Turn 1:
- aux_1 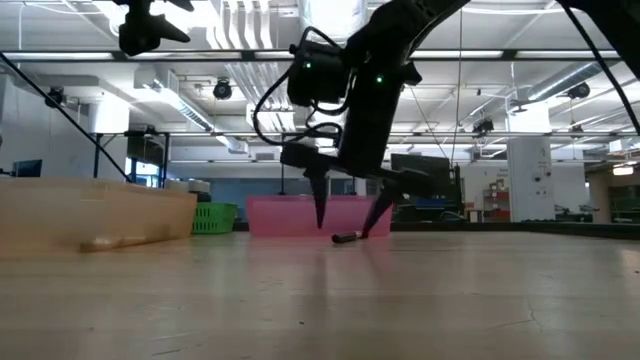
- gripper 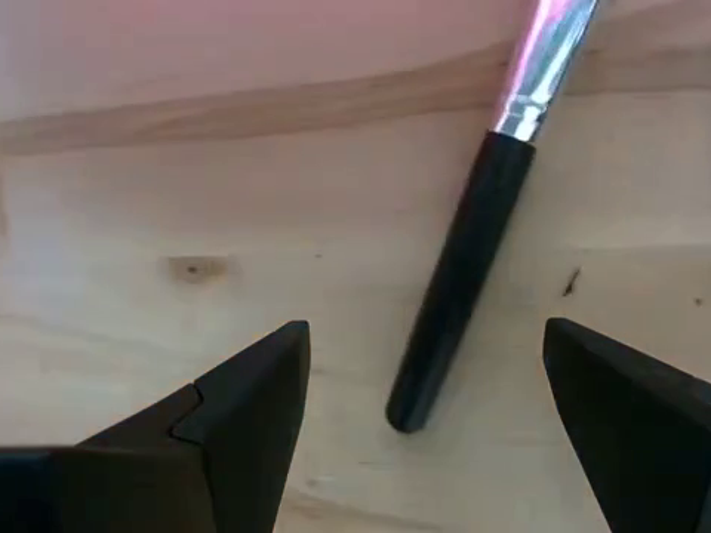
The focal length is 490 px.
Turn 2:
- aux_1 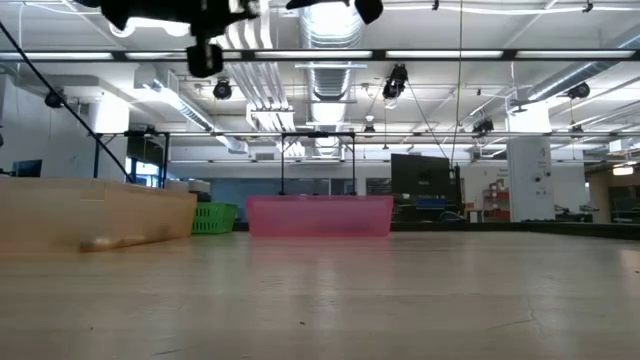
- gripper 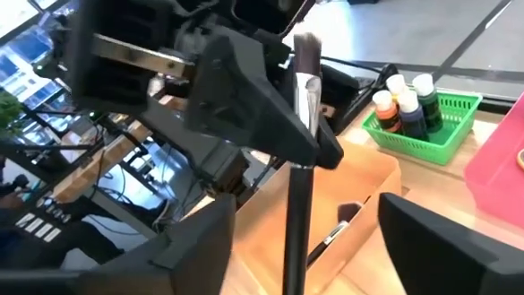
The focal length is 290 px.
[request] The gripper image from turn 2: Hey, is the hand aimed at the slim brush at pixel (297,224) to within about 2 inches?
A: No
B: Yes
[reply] B: Yes
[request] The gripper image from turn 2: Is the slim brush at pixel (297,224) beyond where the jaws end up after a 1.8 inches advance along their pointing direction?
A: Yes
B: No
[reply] B: No
